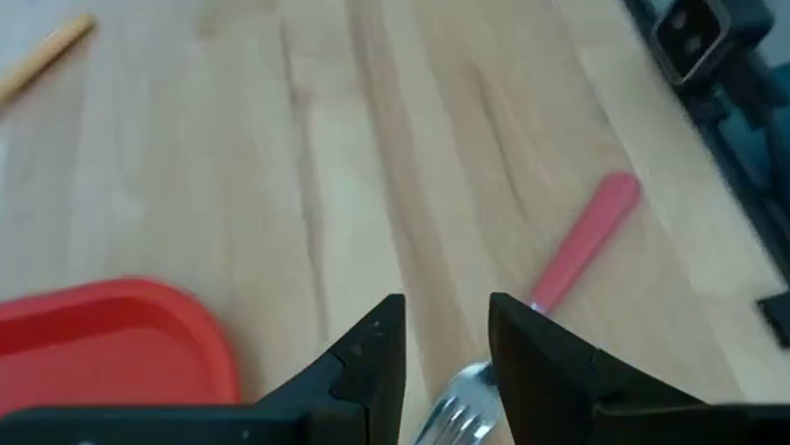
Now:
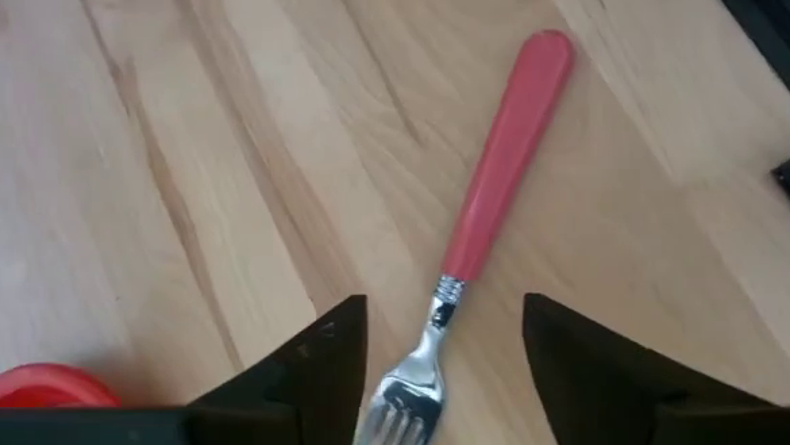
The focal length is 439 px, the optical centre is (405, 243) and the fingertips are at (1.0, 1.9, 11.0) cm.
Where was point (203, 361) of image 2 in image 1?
[290, 325]
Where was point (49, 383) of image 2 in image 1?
[156, 300]
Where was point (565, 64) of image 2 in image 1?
[632, 196]
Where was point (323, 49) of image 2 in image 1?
[464, 130]
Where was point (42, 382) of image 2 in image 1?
[149, 297]
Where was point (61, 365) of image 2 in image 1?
[169, 288]
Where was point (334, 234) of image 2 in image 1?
[442, 258]
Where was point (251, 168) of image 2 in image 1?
[385, 193]
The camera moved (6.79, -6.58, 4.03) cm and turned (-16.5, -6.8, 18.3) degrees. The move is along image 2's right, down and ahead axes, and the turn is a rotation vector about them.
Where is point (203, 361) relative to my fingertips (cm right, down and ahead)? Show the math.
Match in image 1: (290, 325)
Lens distortion: small
Corrected for the turn = (290, 325) rotated by (16.5, 6.8, -18.3) degrees = (356, 222)
Shift in x = 356 − 203 = 153 px
Pixels from centre = 356 − 405 = -49 px
Depth = (focal length × move right − pixels from centre × move ahead) / shift = (439 × 6.79 − (-49) × 4.03) / 153 = (2980.81 − (-197.47)) / 153 = 3178.28 / 153 = 20.8 cm
Right of the camera ≈ -9.7 cm
Down from the camera ≈ 5.7 cm
From the fingertips = (right, down, depth) − fingertips = (-9.7, 5.7, 20.8) − (1.0, 1.9, 11.0) = (-10.7, 3.8, 9.8) cm
Is that point where the fingertips would close? no
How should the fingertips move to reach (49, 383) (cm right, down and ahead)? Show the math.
Match in image 1: (156, 300)
Lens distortion: small
Corrected for the turn = (156, 300) rotated by (16.5, 6.8, -18.3) degrees = (233, 238)
Shift in x = 233 − 49 = 184 px
Pixels from centre = 233 − 405 = -172 px
Depth = (focal length × move right − pixels from centre × move ahead) / shift = (439 × 6.79 − (-172) × 4.03) / 184 = (2980.81 − (-693.16)) / 184 = 3673.97 / 184 = 20.0 cm
Right of the camera ≈ -16.5 cm
Down from the camera ≈ 6.4 cm
From the fingertips = (right, down, depth) − fingertips = (-16.5, 6.4, 20.0) − (1.0, 1.9, 11.0) = (-17.5, 4.5, 9.0) cm
Is that point where the fingertips would close? no
